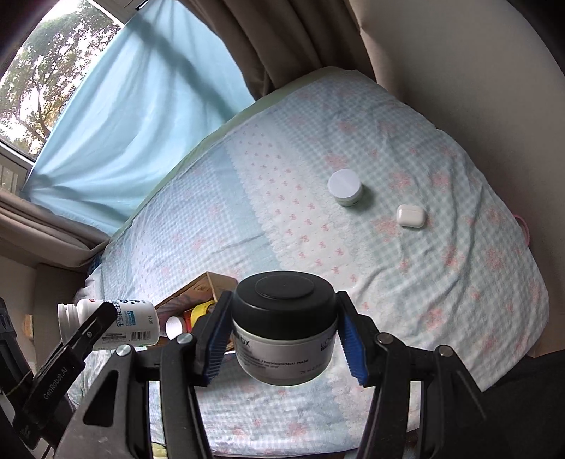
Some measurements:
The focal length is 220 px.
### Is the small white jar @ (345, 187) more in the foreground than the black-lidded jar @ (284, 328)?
nope

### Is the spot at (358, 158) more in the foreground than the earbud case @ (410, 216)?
nope

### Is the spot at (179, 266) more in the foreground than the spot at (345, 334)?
nope

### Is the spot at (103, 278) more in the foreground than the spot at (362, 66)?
nope

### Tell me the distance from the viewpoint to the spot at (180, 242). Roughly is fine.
approximately 635 mm

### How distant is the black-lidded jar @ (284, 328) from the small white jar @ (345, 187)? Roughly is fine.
approximately 382 mm

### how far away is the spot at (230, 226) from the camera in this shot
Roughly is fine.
approximately 561 mm

